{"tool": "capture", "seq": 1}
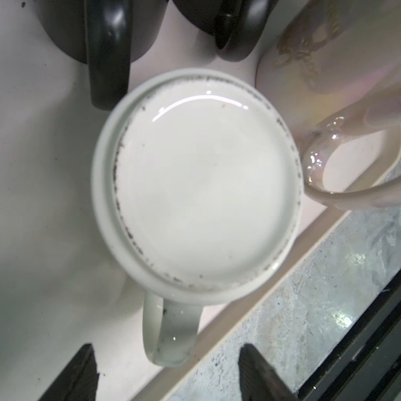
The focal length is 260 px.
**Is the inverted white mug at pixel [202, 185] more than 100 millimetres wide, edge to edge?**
nope

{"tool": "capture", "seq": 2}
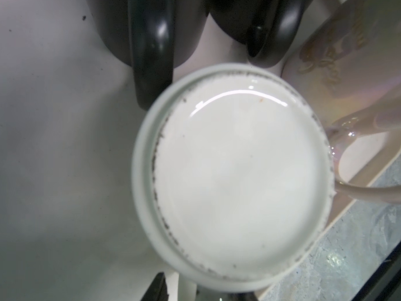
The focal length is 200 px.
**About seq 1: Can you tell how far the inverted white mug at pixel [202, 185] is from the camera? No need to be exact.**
The inverted white mug at pixel [202, 185] sits about 91 millimetres away.

